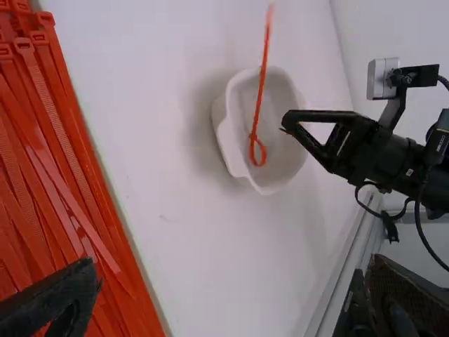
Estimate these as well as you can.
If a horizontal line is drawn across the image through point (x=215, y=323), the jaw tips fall above it.
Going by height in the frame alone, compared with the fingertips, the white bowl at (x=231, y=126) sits higher.
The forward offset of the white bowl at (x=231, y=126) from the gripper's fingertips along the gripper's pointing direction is 19.8 cm.
